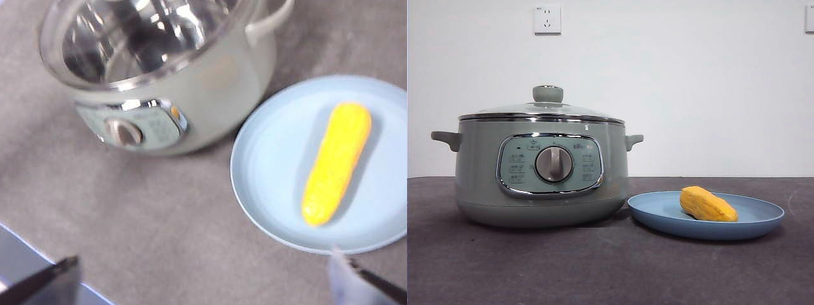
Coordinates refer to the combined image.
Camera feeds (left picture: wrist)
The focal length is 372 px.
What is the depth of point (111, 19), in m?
0.462
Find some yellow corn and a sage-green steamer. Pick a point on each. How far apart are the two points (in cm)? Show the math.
Yellow corn: pixel (336, 163), depth ~ 34.6 cm
Sage-green steamer: pixel (218, 87), depth ~ 36.0 cm
Difference in the image plane ~ 13.2 cm
Depth difference = 36.0 - 34.6 = 1.4 cm
Straight-line distance = sqrt(difference in the image plane**2 + depth difference**2) = sqrt(13.2**2 + 1.4**2) = 13.3 cm
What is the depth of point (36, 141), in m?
0.542
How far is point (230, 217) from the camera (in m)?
0.397
